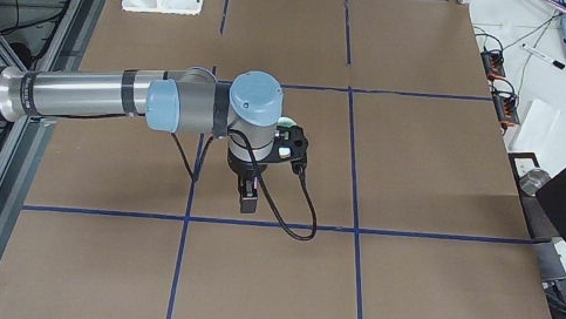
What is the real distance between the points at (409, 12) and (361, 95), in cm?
38.9
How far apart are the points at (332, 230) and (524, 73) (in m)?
0.875
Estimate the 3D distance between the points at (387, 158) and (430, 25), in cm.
52.5
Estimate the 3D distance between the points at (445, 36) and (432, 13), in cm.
10.7
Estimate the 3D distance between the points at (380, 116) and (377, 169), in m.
0.162
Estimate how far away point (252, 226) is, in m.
1.009
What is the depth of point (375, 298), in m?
0.926
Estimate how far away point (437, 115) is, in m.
1.193
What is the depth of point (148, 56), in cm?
130.8
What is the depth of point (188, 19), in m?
1.398
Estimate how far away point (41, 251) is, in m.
0.981
